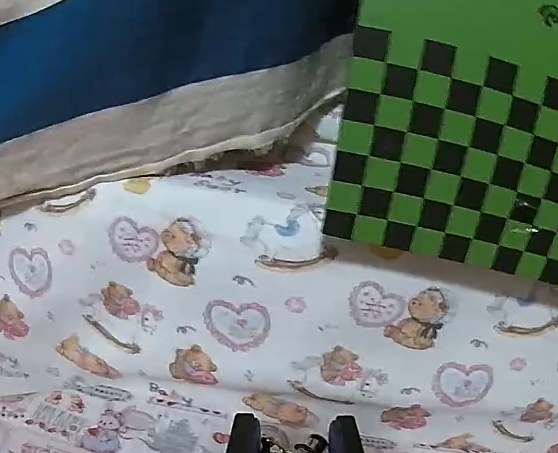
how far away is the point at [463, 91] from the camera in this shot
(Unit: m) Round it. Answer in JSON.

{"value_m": 0.17}

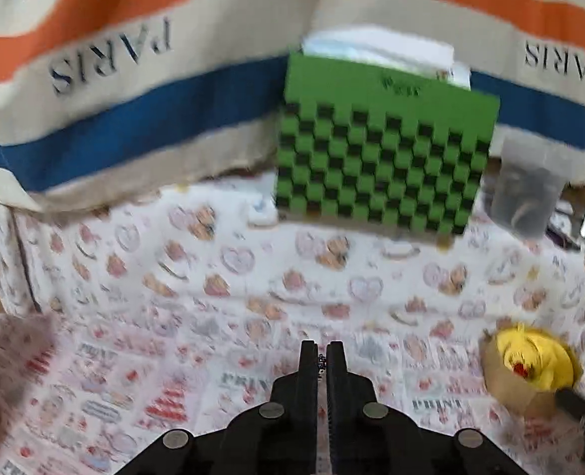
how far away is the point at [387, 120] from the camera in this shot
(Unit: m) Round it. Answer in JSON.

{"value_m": 0.22}

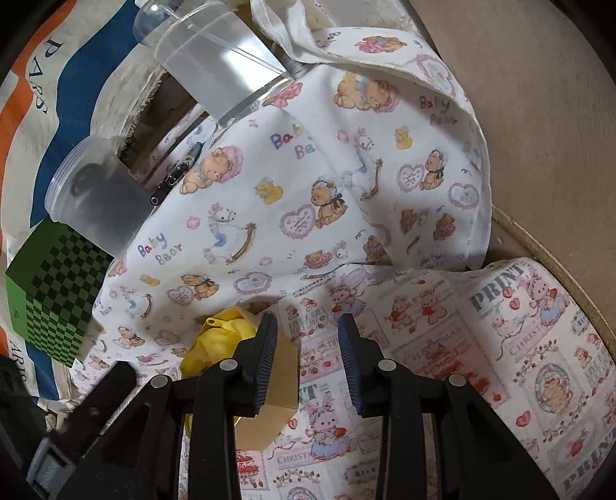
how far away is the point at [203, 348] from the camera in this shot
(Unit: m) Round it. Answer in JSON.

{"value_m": 0.20}

